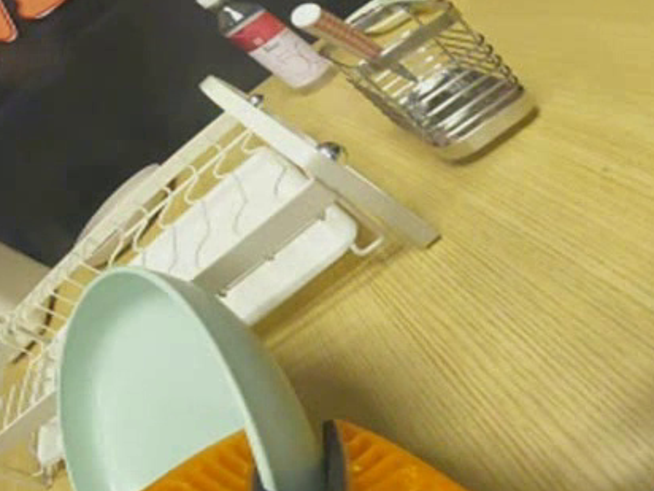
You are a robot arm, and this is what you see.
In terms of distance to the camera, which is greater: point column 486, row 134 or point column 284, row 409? Point column 486, row 134
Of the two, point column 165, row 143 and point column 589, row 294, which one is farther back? Point column 165, row 143
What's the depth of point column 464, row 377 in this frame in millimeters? 203 mm
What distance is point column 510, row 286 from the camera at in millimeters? 220 mm
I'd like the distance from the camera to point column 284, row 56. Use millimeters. 556 mm
